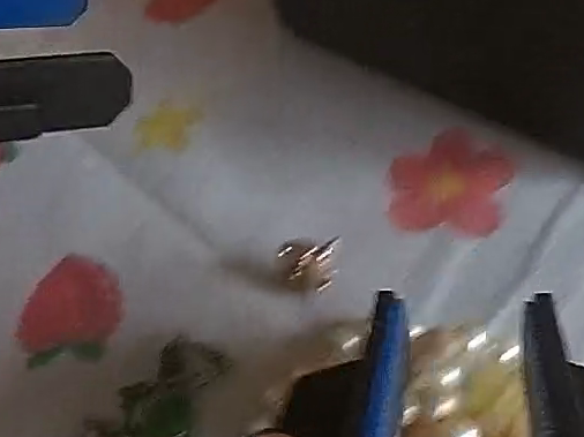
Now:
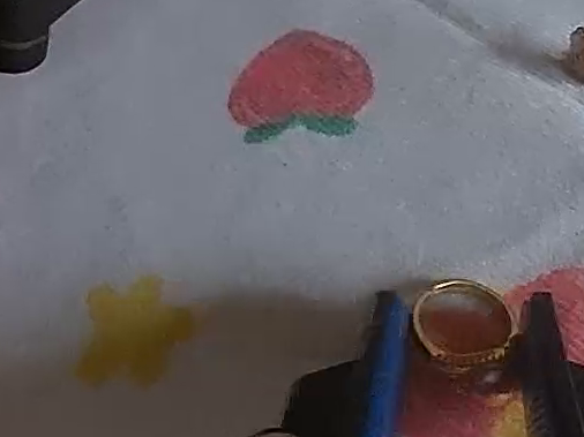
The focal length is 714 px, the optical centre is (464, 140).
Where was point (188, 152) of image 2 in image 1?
out of view
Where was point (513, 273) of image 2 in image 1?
out of view
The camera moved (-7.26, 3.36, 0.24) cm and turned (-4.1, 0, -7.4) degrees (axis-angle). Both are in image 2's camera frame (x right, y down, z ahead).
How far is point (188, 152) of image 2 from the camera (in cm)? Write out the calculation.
In image 1: out of view, so can't triangulate
Depth by eye ≈ 15.5 cm
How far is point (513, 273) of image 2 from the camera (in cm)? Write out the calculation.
In image 1: out of view, so can't triangulate
Depth by eye ≈ 13.8 cm
